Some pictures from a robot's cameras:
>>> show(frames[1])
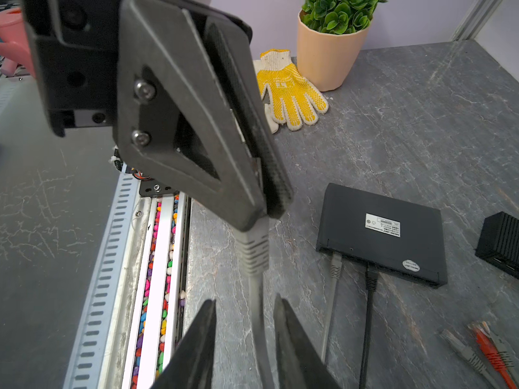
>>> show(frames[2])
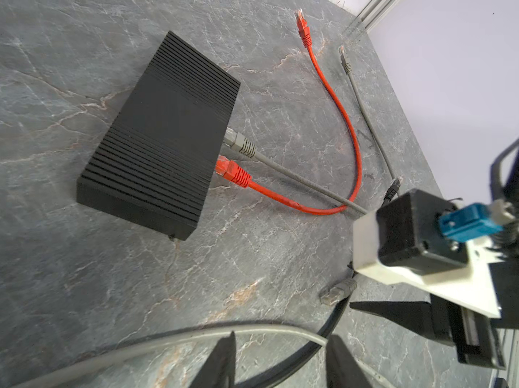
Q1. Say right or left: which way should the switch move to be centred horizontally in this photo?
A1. right

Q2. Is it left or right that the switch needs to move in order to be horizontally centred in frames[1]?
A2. left

